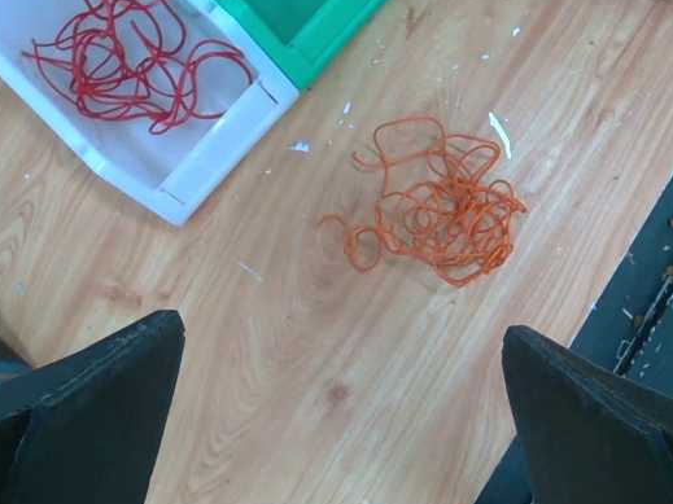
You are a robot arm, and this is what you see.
front-most of pixel (588, 464), pixel (239, 437): Pixel (588, 464)
pixel (232, 27) distance to camera: 32.4 cm
depth order pixel (113, 160) vs pixel (95, 464) - farther: Pixel (113, 160)
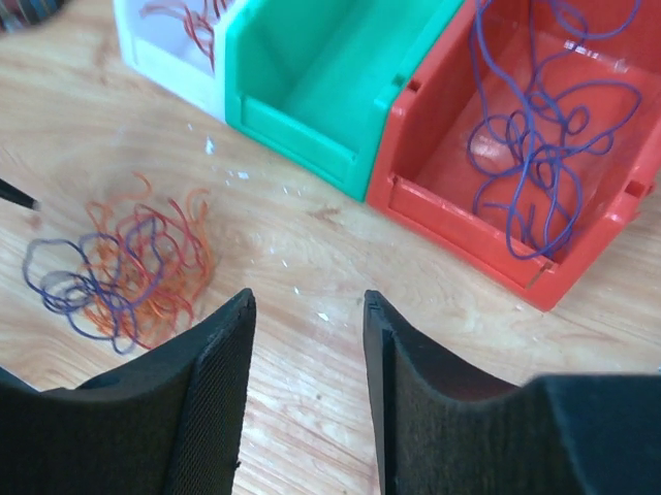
front-most of pixel (187, 458), pixel (240, 240): Pixel (187, 458)
pixel (55, 289) distance to camera: 35.7 cm
depth order pixel (458, 89) vs pixel (70, 443) - farther: Pixel (458, 89)
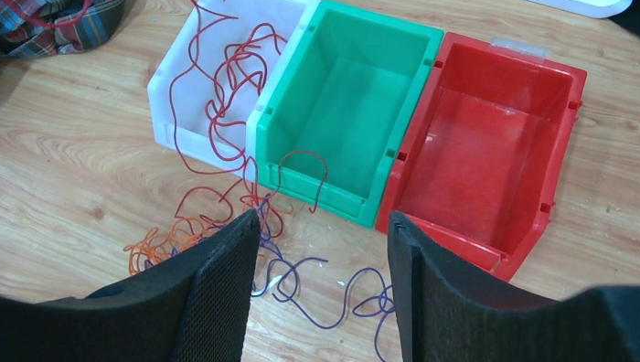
front-most of pixel (307, 86), pixel (248, 262): Pixel (248, 262)
pixel (247, 156) distance to camera: 36.5 cm
depth order pixel (558, 131) vs pixel (333, 24) - farther: Pixel (333, 24)
